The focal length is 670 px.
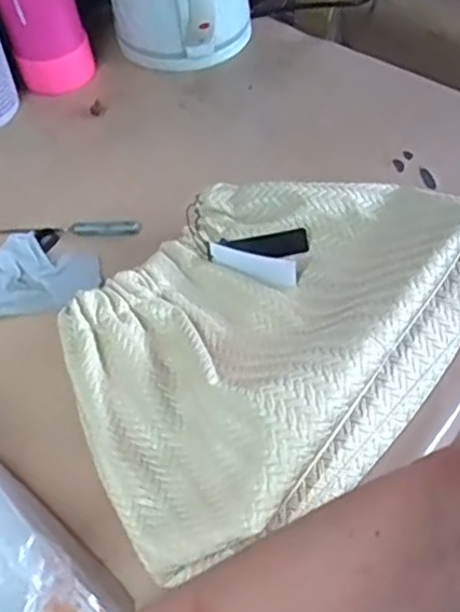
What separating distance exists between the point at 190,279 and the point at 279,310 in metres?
0.075

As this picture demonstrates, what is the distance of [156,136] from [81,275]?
0.675 feet

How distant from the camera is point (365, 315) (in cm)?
40.4

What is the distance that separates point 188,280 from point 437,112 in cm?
32.2

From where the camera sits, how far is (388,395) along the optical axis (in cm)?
43.3

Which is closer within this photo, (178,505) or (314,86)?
(178,505)

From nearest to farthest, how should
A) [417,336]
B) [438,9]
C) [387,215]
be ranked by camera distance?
[417,336] → [387,215] → [438,9]

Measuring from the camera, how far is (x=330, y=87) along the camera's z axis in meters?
0.677

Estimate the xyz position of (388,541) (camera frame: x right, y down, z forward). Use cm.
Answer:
(6.8, 10.2, 28.7)

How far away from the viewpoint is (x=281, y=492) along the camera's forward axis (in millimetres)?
343

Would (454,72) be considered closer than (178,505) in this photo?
No

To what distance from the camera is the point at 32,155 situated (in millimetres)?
682

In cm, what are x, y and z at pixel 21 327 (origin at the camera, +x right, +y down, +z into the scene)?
(-15.9, 1.6, 52.9)

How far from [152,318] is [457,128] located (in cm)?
37.2

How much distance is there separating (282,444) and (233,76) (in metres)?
0.472

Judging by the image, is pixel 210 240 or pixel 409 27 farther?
pixel 409 27

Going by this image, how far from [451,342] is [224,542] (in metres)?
0.221

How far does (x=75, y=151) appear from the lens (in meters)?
0.675

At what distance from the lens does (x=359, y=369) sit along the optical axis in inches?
14.71

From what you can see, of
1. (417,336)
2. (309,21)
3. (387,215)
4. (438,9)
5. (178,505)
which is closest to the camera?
(178,505)

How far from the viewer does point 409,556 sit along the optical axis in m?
0.286

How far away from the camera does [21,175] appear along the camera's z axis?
66.7 cm

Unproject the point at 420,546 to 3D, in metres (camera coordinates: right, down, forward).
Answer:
(0.082, 0.104, 0.285)
